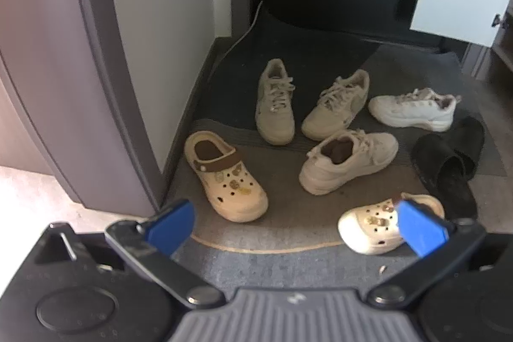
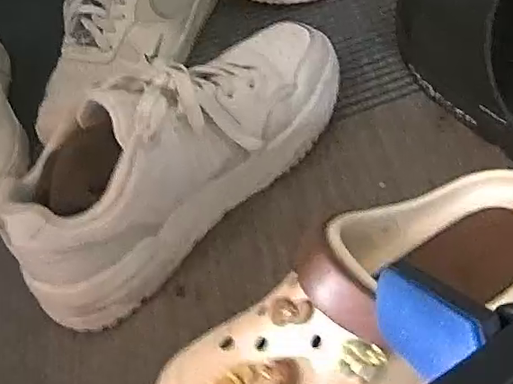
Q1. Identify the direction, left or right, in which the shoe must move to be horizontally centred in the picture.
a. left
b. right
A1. b.

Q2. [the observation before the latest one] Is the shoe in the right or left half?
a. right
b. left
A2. a.

